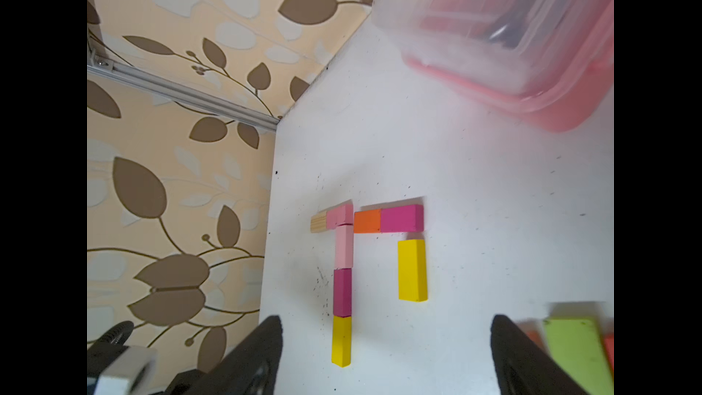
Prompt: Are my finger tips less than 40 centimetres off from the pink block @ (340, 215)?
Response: yes

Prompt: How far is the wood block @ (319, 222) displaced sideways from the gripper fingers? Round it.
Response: It comes to 12 centimetres to the left.

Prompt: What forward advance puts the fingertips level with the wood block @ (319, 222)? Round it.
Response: Around 31 centimetres forward.

